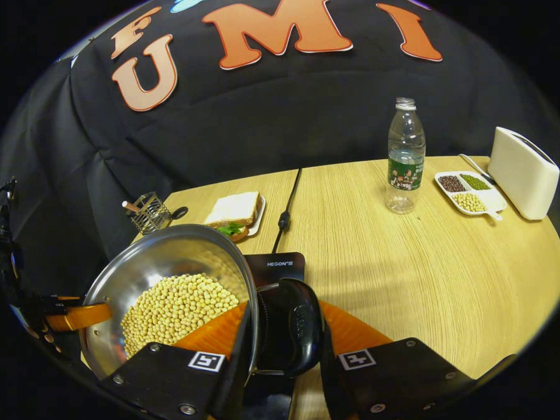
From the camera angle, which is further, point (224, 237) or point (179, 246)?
point (179, 246)

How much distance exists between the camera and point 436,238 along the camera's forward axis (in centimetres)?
25.6

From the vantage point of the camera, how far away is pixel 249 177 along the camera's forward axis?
58.5 cm

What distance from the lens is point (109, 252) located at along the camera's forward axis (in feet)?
1.850

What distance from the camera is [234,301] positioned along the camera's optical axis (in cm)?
18.0

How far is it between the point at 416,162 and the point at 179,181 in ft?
2.414

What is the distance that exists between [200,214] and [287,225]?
24.2 centimetres

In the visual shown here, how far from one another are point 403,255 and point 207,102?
2.082ft

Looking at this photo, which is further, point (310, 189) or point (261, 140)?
point (261, 140)

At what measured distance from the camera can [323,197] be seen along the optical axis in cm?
42.7

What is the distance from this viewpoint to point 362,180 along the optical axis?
44.0cm

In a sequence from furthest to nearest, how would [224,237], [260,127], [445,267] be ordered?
[260,127] > [445,267] > [224,237]

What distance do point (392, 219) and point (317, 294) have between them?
0.203 metres

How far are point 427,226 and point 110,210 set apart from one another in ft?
3.359

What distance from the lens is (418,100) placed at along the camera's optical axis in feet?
1.296

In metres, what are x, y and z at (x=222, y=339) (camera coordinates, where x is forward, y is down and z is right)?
(0.083, 0.077, -0.030)

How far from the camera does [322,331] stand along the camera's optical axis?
8.9cm

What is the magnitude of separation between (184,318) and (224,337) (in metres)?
0.128

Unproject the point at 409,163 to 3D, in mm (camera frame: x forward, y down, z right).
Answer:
(253, -82, 197)

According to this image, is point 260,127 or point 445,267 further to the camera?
point 260,127

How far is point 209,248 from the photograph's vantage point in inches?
7.41

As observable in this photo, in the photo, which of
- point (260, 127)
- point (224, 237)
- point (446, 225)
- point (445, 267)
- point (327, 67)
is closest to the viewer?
point (224, 237)

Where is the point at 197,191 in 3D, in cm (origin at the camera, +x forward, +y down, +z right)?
(59.7, -6.7, -25.9)
